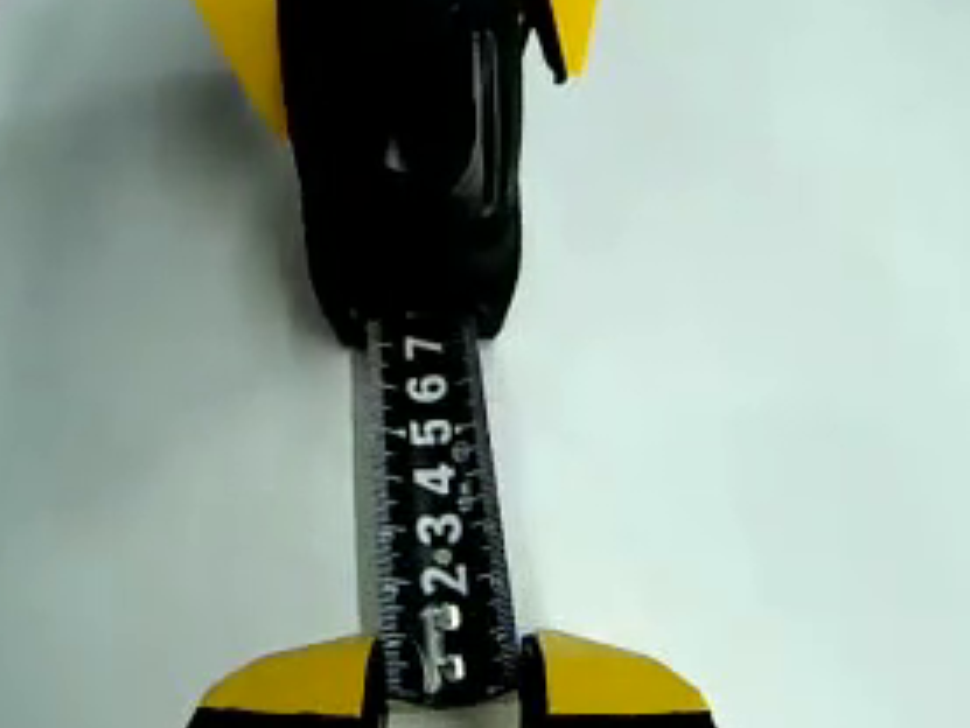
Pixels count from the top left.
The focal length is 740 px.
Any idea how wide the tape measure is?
0.9 inches
